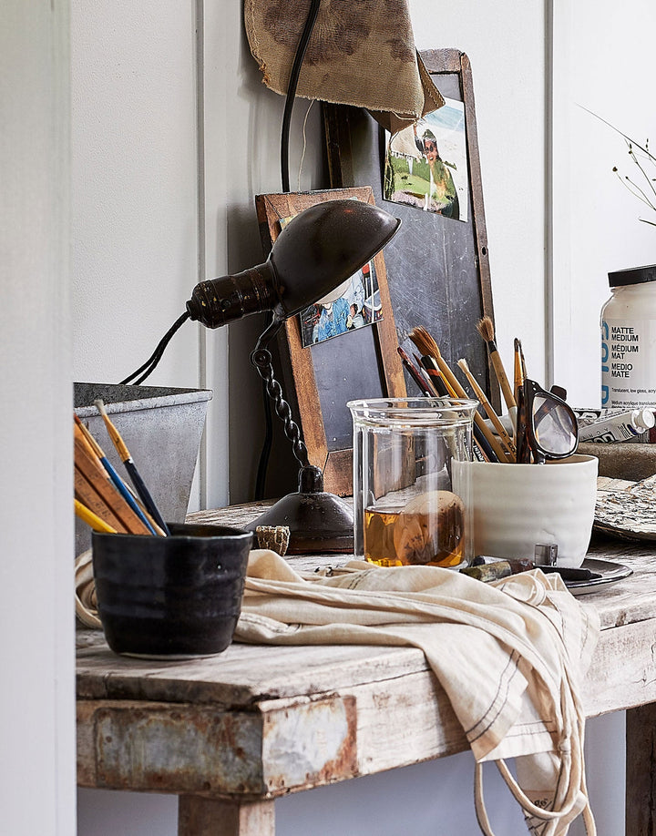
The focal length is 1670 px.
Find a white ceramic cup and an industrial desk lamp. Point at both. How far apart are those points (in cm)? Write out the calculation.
White ceramic cup: pixel (534, 507), depth: about 145.0 cm
Industrial desk lamp: pixel (288, 295), depth: about 162.6 cm
Offset in the image plane: about 29.3 cm
Depth offset = 162.6 - 145.0 = 17.6 cm
Distance = sqrt(offset in the image plane^2 + depth offset^2) = sqrt(29.3^2 + 17.6^2) = 34.2 cm
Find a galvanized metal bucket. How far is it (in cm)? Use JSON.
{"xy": [148, 440], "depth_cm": 145.1}
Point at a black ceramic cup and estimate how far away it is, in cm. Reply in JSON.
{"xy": [170, 590], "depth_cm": 112.8}
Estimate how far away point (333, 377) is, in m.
1.975
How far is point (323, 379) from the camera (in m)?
1.957
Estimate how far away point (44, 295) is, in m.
1.021
